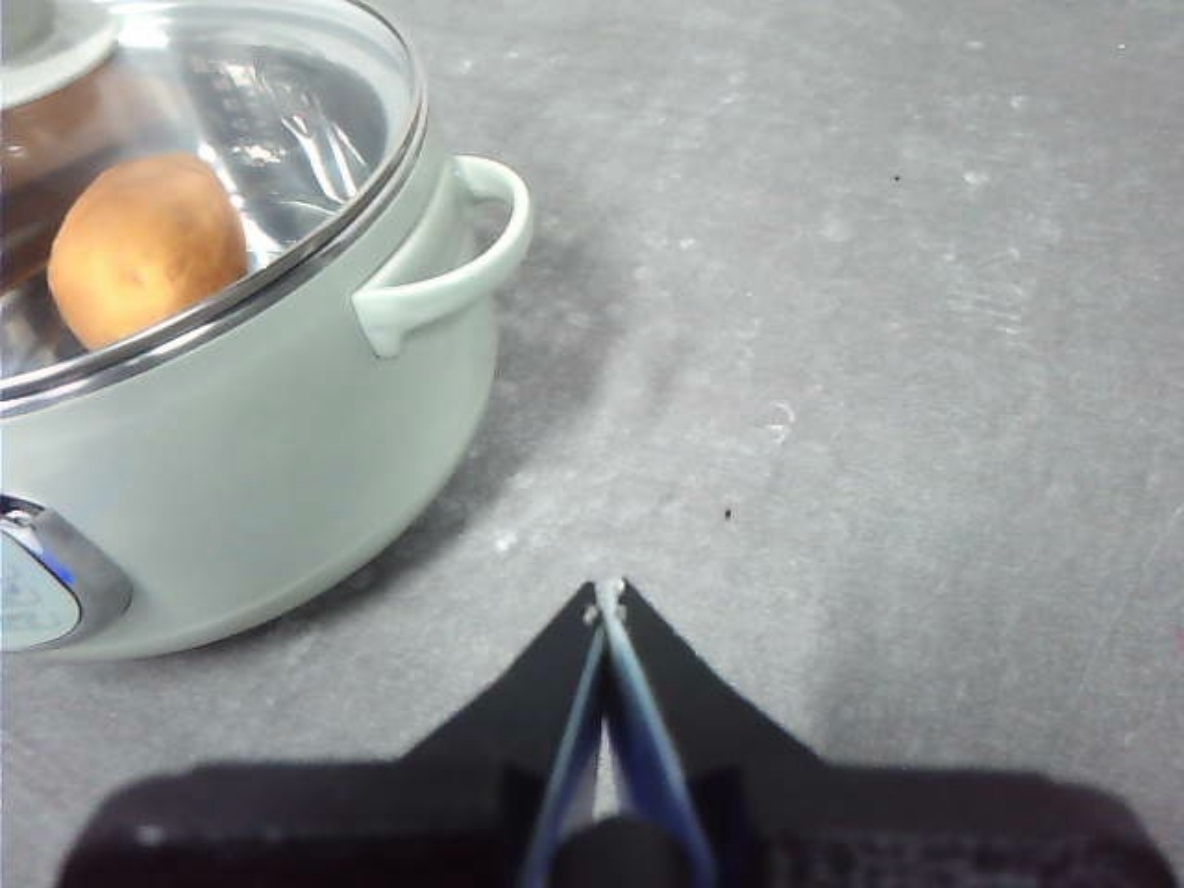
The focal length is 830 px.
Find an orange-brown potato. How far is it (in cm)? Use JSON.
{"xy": [145, 243], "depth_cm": 28.7}
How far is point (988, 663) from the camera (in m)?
0.277
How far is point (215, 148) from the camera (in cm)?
35.3
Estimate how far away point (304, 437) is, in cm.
24.2
